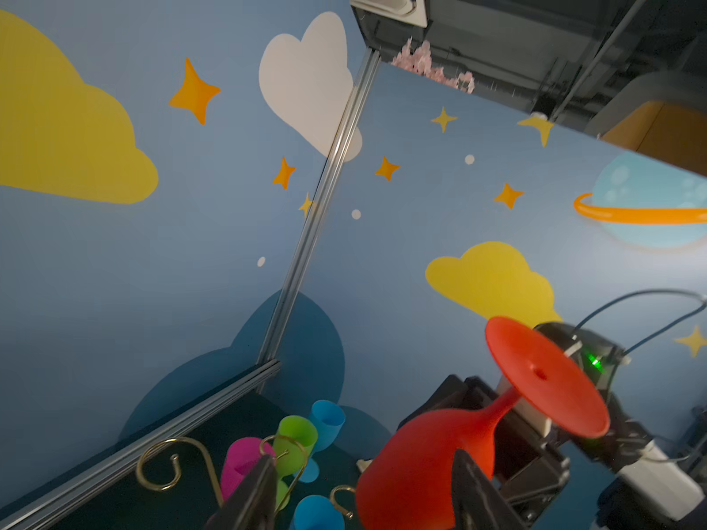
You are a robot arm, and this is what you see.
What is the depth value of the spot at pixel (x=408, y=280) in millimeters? 779 millimeters
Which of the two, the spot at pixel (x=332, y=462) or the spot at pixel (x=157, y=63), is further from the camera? the spot at pixel (x=332, y=462)
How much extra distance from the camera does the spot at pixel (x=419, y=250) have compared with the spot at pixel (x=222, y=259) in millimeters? 181 millimeters
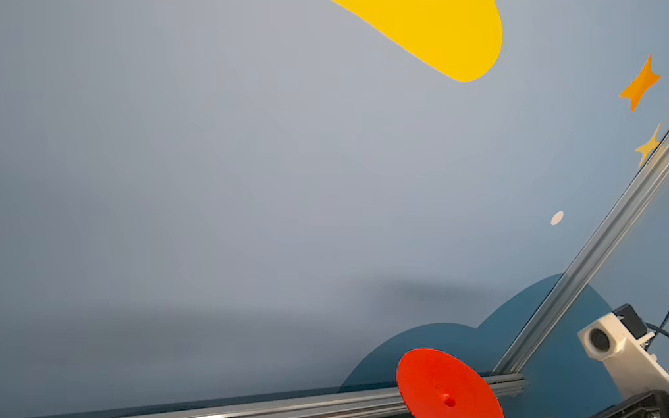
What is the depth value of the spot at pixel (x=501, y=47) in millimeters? 455 millimeters
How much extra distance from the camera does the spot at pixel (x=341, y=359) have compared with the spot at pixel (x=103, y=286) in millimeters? 209 millimeters
